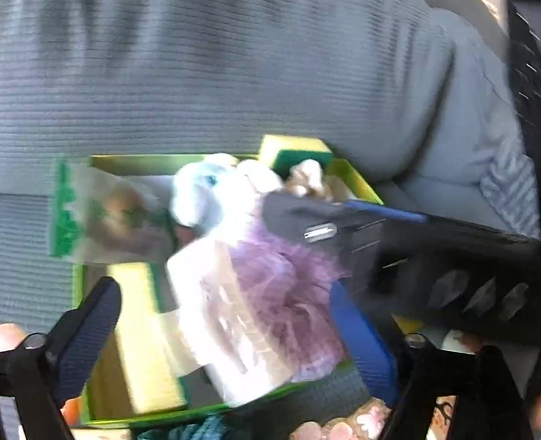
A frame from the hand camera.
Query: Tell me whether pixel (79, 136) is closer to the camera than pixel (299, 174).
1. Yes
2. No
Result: 1.
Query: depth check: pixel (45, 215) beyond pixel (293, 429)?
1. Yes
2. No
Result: 1.
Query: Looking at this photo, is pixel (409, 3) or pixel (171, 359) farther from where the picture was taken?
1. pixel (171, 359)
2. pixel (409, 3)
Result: 2.
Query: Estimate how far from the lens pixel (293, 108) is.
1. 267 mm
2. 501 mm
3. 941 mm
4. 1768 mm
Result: 1.
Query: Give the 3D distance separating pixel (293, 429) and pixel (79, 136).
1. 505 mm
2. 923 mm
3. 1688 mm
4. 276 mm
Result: 4.
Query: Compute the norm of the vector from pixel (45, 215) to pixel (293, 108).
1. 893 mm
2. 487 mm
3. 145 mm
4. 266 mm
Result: 4.
